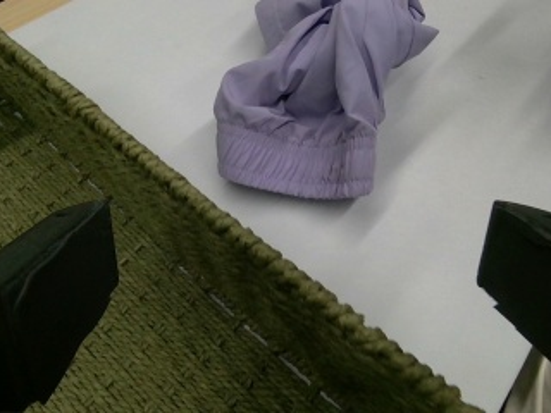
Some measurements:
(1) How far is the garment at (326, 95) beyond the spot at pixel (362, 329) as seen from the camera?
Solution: 5.5 inches
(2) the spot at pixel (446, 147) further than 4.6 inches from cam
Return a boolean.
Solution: true
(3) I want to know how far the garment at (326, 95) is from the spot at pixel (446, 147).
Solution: 4.3 inches
